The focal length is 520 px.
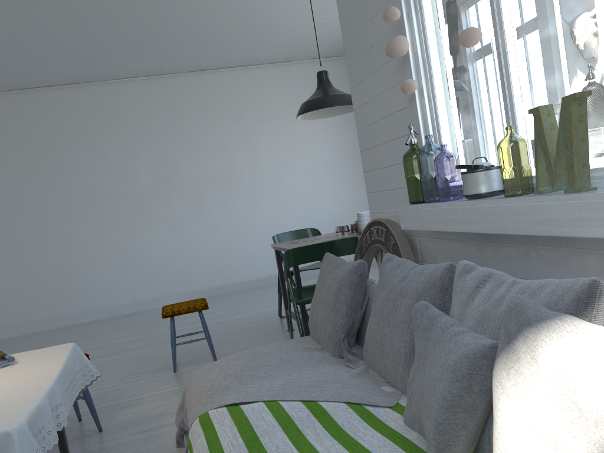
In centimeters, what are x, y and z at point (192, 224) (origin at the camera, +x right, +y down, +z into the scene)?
(-180, -19, 859)

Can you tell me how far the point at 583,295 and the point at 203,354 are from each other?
432cm

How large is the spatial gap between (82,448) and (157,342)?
2644 millimetres

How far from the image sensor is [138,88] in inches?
328

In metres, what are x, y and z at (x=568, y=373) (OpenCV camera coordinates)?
(0.57, 0.29, 1.11)

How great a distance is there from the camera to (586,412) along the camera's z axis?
3.47ft

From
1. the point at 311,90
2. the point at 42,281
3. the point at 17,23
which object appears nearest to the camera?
the point at 17,23

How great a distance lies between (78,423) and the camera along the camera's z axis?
12.6 feet

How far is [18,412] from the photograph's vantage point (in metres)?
2.04

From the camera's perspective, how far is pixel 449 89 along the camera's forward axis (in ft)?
8.50

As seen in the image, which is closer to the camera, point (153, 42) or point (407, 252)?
point (407, 252)

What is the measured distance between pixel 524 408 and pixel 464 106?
5.53 feet

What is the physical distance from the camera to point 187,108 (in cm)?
852

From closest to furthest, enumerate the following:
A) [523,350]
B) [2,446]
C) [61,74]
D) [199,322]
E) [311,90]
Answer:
[523,350], [2,446], [199,322], [61,74], [311,90]

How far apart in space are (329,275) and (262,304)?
4391 mm

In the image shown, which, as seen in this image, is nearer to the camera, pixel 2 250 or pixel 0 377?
pixel 0 377

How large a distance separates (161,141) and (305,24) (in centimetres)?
299

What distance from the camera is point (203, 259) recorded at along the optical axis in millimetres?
8646

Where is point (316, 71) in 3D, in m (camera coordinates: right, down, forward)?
(0.25, -2.84, 9.01)

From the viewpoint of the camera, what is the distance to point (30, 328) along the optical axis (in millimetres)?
8028

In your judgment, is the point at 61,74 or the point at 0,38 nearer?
the point at 0,38

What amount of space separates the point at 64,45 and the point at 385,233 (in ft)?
16.9

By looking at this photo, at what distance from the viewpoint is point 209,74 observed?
28.2 feet
